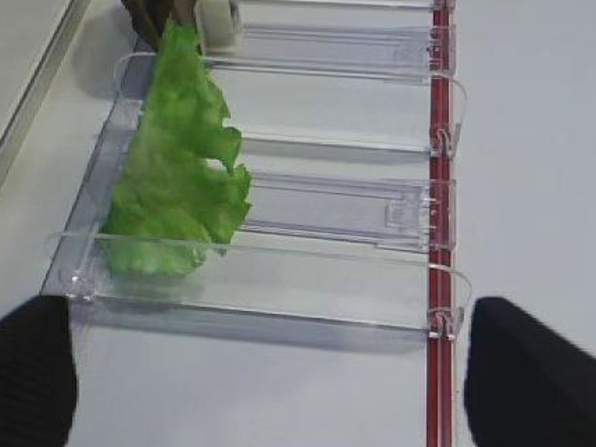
3D distance between point x=452, y=383 and point x=121, y=425 = 6 inches
depth at point x=50, y=47 = 16 inches
point x=325, y=183 camera distance = 14 inches
true distance point x=325, y=183 to point x=154, y=150 = 4 inches
